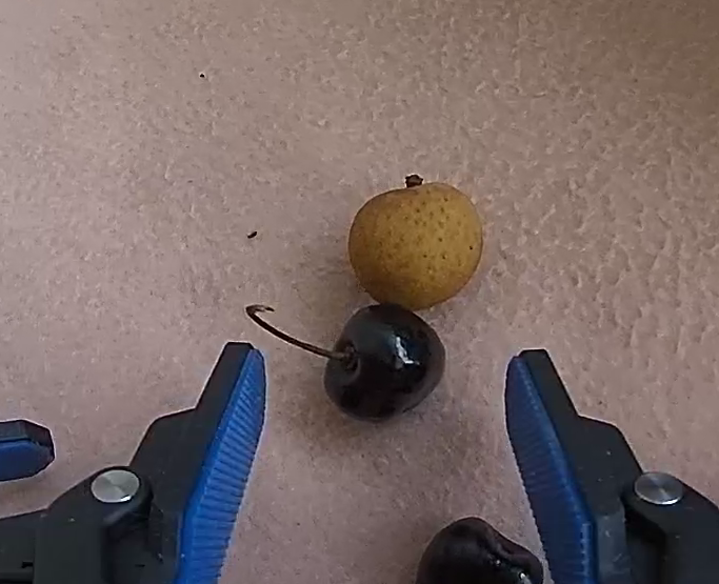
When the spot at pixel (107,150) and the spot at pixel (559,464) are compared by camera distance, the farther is the spot at pixel (107,150).
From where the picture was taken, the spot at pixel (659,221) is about 14.5 cm away.
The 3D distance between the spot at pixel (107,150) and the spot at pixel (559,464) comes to 14.1 cm.
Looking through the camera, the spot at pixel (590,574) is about 7.0 cm away.
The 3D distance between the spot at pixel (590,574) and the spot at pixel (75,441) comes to 11.9 cm.
